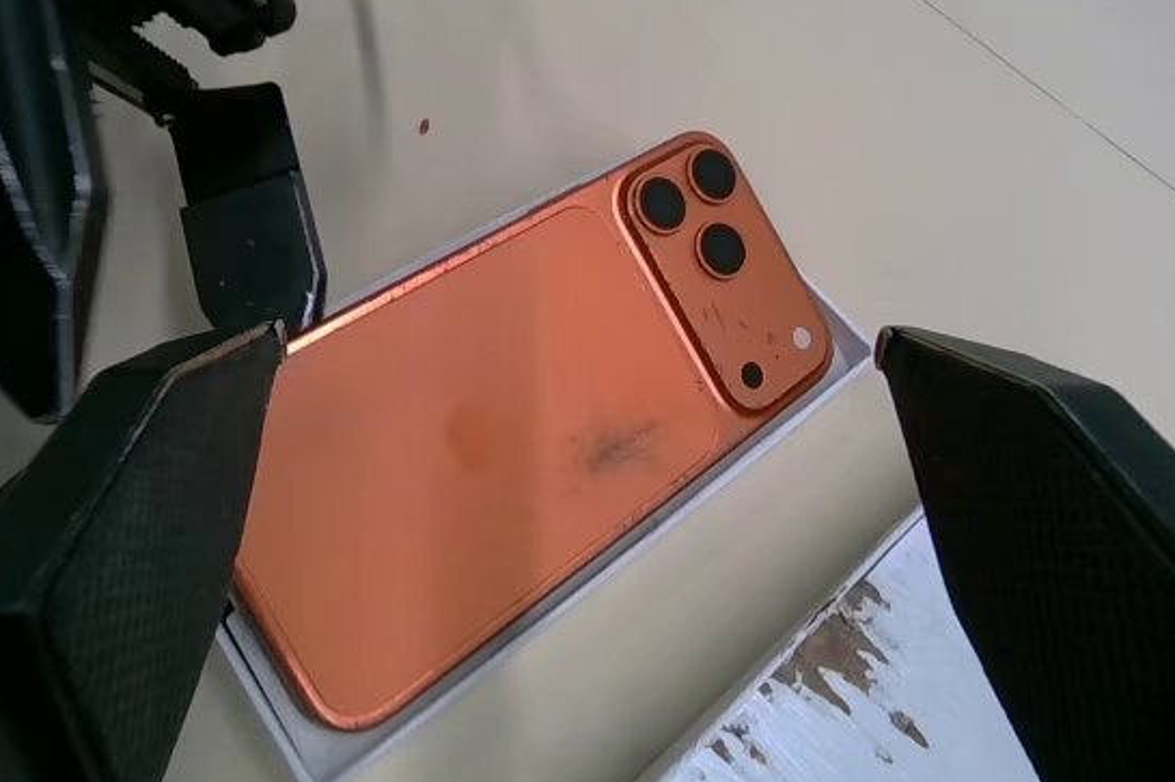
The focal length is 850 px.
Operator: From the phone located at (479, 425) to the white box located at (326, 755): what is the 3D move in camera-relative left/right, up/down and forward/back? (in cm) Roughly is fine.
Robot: left: 3; down: 6; back: 3
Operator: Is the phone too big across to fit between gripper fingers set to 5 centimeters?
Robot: yes
